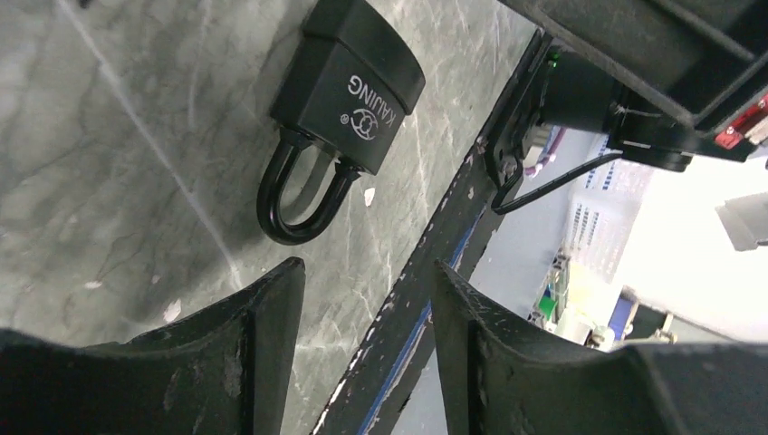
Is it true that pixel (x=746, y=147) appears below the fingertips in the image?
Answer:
no
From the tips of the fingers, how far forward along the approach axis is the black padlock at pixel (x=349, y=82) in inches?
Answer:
1.6
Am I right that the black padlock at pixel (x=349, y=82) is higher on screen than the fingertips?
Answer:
yes
